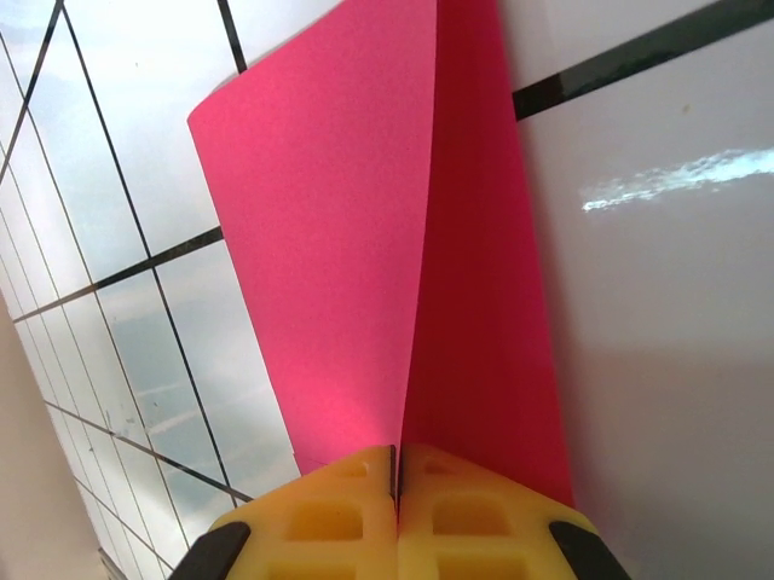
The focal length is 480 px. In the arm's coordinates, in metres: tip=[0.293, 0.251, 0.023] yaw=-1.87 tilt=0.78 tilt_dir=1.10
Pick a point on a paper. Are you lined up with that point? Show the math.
Paper: at (360, 162)
Where the gripper would land if lowered vertically: (437, 442)
Error right in the picture ≈ -0.016 m
Error up in the picture ≈ 0.058 m
Picture right, in the arm's axes = (cos(yaw), sin(yaw)) = (cos(-1.87), sin(-1.87)) = (-0.295, -0.956)
Picture up, in the arm's axes = (-sin(yaw), cos(yaw)) = (0.956, -0.295)
Move = error right · picture right + error up · picture up = -0.016 · (-0.295, -0.956) + 0.058 · (0.956, -0.295) = (0.060, -0.002) m
New position = tip + move = (0.293, 0.251) + (0.060, -0.002) = (0.353, 0.249) m
Distance to move = √(0.060² + (-0.002)²) = 0.060 m
Lined up (within 0.02 m)? 0.060 ≥ 0.02, so no
